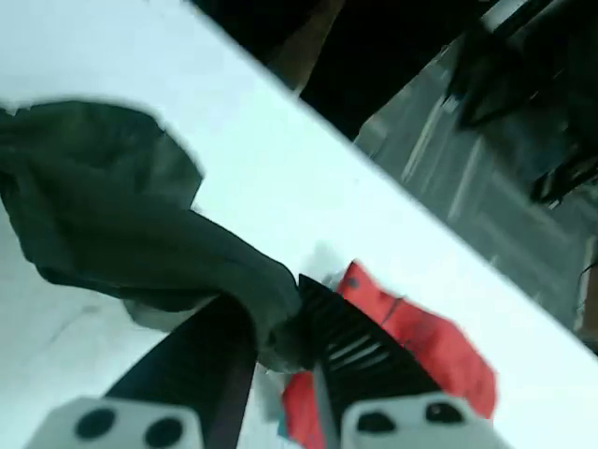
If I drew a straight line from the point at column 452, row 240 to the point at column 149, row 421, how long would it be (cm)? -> 47.1 cm
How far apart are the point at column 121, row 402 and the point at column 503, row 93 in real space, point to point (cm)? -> 211.5 cm
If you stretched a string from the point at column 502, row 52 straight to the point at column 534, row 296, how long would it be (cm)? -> 105.8 cm
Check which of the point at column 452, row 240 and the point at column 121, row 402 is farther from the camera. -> the point at column 452, row 240
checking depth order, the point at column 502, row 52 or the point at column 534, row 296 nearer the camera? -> the point at column 534, row 296
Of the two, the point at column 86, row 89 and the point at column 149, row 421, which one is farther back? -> the point at column 86, row 89
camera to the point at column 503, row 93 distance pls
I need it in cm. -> 188.9 cm
